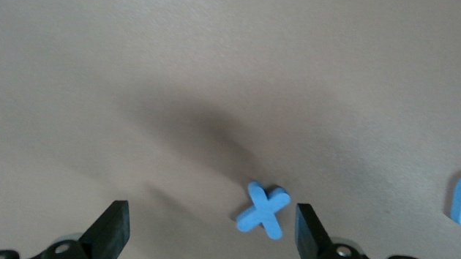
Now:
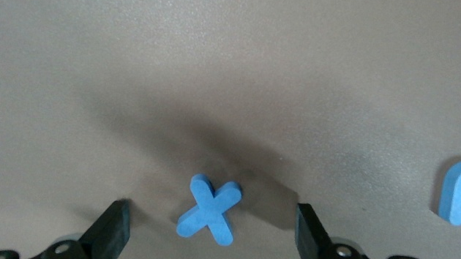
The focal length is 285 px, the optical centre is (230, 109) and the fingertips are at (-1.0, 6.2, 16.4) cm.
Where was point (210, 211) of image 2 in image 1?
[264, 211]
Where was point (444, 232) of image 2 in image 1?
[456, 233]
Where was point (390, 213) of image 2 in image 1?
[410, 215]
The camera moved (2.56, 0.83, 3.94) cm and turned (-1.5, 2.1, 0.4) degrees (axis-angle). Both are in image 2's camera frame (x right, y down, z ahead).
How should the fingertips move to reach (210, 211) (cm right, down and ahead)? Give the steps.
Same point in image 1: (264, 211)
Lens distortion: small
With the camera's turn undone = (264, 211) rotated by (1.5, -2.1, -0.4) degrees = (254, 202)
Shift in x = 254 - 210 = 44 px
Pixels from centre = 254 - 230 = 24 px
Depth = (focal length × move right - pixels from centre × move ahead) / shift = (285 × 2.56 - 24 × 3.94) / 44 = (729.6 - 94.56) / 44 = 635.04 / 44 = 14.4 cm
Right of the camera = (x - centre x) × depth / focal length = (210 - 230) × 14.4 / 285 = -1.0 cm
Down from the camera = (y - centre y) × depth / focal length = (211 - 109) × 14.4 / 285 = 5.2 cm
Offset = (right, down, depth) - fingertips = (-1.0, 5.2, 14.4) - (-1.0, 6.2, 16.4) = (0.0, -1.0, -2.0) cm
Between the fingers? maybe
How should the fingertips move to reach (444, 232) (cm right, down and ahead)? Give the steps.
Same point in image 1: (456, 233)
Lens distortion: small
With the camera's turn undone = (456, 233) rotated by (1.5, -2.1, -0.4) degrees = (438, 219)
Shift in y = 219 - 232 = -13 px
Pixels from centre = 219 - 109 = 110 px
Depth = (focal length × move down - pixels from centre × move ahead) / shift = (285 × 0.83 - 110 × 3.94) / (-13) = (236.55 - 433.4) / (-13) = -196.85 / (-13) = 15.1 cm
Right of the camera ≈ 11.5 cm
Down from the camera ≈ 6.6 cm
Offset = (right, down, depth) - fingertips = (11.5, 6.6, 15.1) - (-1.0, 6.2, 16.4) = (12.5, 0.4, -1.3) cm
Between the fingers? no
